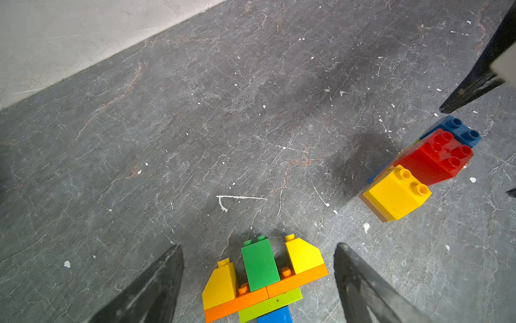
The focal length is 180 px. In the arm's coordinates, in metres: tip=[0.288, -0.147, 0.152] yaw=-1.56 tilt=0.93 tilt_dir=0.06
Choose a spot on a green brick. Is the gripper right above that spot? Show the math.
Green brick: pixel (257, 252)
Spot straight below the gripper: (263, 253)
Error right in the image ≈ -0.006 m
Error up in the image ≈ 0.000 m
Image right, in the arm's axes = (cos(yaw), sin(yaw)) = (cos(-1.56), sin(-1.56)) = (0.011, -1.000)
Image up, in the arm's axes = (-sin(yaw), cos(yaw)) = (1.000, 0.011)
Move = error right × image right + error up × image up = -0.006 × (0.011, -1.000) + 0.000 × (1.000, 0.011) = (0.000, 0.006) m
Target = tip + move = (0.288, -0.147) + (0.000, 0.006) = (0.288, -0.141) m
Length of the move = √(0.000² + 0.006²) = 0.006 m
Lined up (within 0.02 m)? 0.006 < 0.02, so yes
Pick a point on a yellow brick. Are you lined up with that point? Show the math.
Yellow brick: pixel (219, 292)
Spot straight below the gripper: (263, 253)
Error right in the image ≈ -0.043 m
Error up in the image ≈ -0.032 m
Image right, in the arm's axes = (cos(yaw), sin(yaw)) = (cos(-1.56), sin(-1.56)) = (0.011, -1.000)
Image up, in the arm's axes = (-sin(yaw), cos(yaw)) = (1.000, 0.011)
Move = error right × image right + error up × image up = -0.043 × (0.011, -1.000) + (-0.032) × (1.000, 0.011) = (-0.032, 0.043) m
Target = tip + move = (0.288, -0.147) + (-0.032, 0.043) = (0.256, -0.104) m
Length of the move = √((-0.032)² + 0.043²) = 0.054 m
Lined up (within 0.02 m)? 0.054 ≥ 0.02, so no
